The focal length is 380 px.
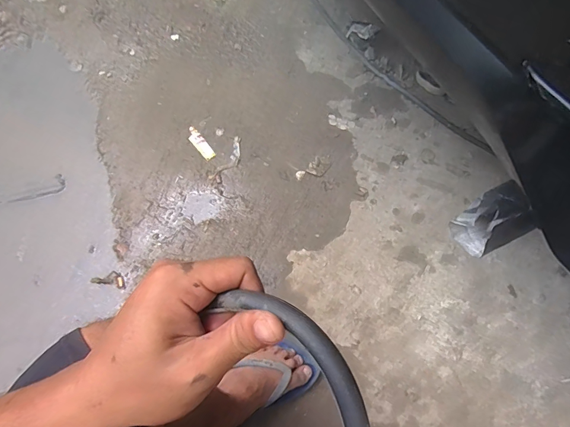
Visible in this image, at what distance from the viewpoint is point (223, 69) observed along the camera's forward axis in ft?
3.702

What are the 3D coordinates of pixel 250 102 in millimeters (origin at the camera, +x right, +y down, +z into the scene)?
(-91, -300, 1073)

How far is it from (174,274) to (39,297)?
839 millimetres

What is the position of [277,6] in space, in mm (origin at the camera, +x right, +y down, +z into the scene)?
(-20, -635, 1226)

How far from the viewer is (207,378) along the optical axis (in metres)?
0.213

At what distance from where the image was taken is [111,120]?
1072 mm

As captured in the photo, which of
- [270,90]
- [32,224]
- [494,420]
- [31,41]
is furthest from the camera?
[31,41]

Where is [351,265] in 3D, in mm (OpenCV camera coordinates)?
(153, 118, 859)

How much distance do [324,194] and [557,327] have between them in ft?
1.912

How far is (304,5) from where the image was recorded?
4.025ft

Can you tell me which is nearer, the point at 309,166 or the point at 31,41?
the point at 309,166

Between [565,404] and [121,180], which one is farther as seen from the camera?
[121,180]

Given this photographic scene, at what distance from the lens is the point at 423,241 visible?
2.843 feet

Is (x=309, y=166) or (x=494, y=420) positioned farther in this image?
(x=309, y=166)

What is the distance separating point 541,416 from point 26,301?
1.115 m

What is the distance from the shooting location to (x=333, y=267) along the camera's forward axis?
859 mm

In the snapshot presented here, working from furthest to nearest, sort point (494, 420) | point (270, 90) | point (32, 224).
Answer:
point (270, 90)
point (32, 224)
point (494, 420)

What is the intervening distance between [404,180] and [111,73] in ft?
2.868

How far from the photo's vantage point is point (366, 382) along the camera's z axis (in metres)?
0.745

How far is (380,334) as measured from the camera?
785 millimetres

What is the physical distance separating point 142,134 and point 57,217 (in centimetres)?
29.6

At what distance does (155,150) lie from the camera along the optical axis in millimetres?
1016

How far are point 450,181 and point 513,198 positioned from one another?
419 millimetres
